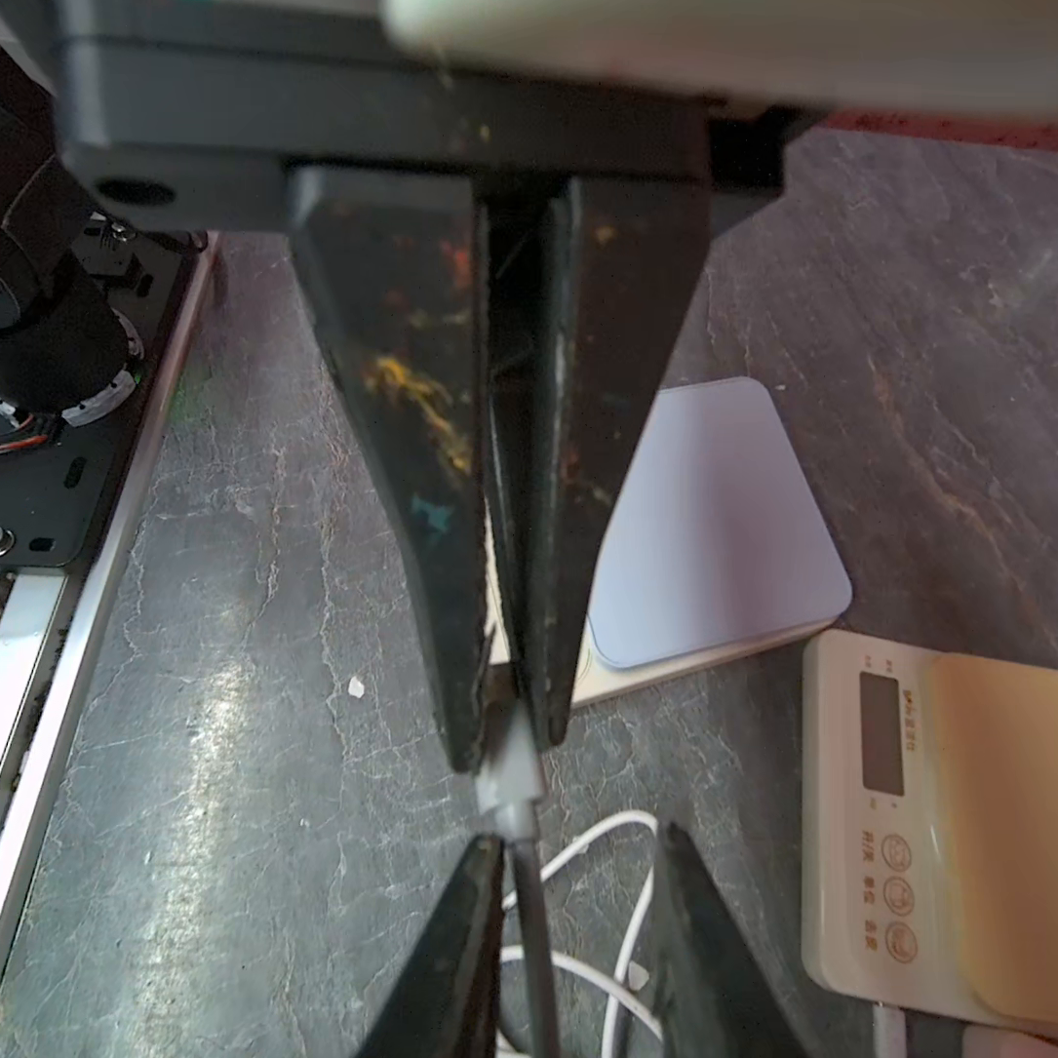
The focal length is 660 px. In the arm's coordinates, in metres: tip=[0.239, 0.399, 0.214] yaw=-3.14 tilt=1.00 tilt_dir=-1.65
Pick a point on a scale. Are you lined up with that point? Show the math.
Scale: pixel (1023, 869)
Spot straight below the gripper: (508, 895)
Gap right in the picture ≈ 0.203 m
Gap up in the picture ≈ 0.010 m
Picture right, in the arm's axes = (cos(yaw), sin(yaw)) = (cos(-3.14), sin(-3.14)) = (-1.000, -0.002)
Picture up, in the arm's axes = (-sin(yaw), cos(yaw)) = (0.002, -1.000)
Move = gap right × picture right + gap up × picture up = 0.203 × (-1.000, -0.002) + 0.010 × (0.002, -1.000) = (-0.203, -0.010) m
Target = tip + move = (0.239, 0.399) + (-0.203, -0.010) = (0.036, 0.389) m
Distance to move = √((-0.203)² + (-0.010)²) = 0.203 m
Lined up (within 0.02 m)? 0.203 ≥ 0.02, so no
